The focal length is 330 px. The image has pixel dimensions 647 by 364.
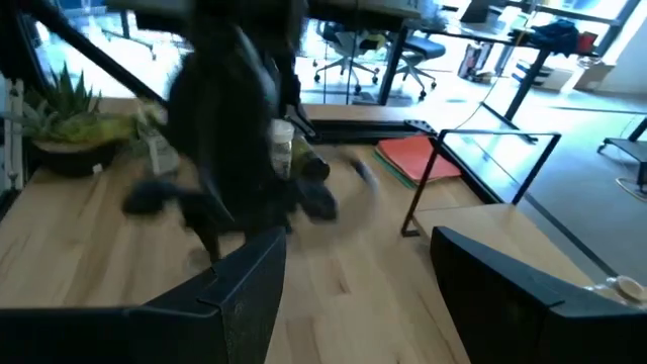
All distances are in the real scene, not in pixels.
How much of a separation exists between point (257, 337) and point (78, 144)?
0.51m

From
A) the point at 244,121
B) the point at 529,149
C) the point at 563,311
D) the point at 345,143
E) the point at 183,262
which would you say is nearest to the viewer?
the point at 563,311

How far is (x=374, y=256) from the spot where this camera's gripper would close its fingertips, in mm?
366

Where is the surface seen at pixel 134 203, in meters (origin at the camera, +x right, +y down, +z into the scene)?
(-0.156, 0.017, 0.261)

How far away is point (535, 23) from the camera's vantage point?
8.058 ft

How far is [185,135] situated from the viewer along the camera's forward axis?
0.18 meters

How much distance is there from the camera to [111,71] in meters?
0.49

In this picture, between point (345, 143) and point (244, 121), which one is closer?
point (244, 121)

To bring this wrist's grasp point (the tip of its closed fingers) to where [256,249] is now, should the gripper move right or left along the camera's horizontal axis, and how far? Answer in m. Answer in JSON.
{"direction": "left", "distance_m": 0.030}

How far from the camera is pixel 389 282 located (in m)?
0.43

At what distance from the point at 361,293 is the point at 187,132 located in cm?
30.4

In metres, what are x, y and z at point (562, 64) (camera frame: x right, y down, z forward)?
(2.748, -1.401, 3.822)

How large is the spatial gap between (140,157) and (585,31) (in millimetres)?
3064

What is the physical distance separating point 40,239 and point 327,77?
3018 millimetres

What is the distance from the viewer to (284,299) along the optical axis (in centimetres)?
38.3

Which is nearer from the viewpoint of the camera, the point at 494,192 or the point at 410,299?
the point at 410,299

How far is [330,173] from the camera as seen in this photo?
23.40 inches

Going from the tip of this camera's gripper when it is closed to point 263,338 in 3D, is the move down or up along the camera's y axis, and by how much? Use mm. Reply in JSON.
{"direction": "down", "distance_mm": 21}

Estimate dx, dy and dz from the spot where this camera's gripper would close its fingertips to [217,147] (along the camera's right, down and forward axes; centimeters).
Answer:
(-7.4, -3.9, 7.8)

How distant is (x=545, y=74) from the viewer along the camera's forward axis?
390.9 cm

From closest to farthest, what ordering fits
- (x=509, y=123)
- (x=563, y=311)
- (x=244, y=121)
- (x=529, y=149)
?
(x=563, y=311)
(x=244, y=121)
(x=529, y=149)
(x=509, y=123)

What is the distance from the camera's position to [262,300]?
0.265 ft

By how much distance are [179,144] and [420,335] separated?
33.6 cm

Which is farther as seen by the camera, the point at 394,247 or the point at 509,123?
the point at 509,123

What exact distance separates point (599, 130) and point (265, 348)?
4.29m

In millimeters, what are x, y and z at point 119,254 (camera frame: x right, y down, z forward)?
(-254, 86, 392)

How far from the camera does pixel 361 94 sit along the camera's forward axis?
2.98 m
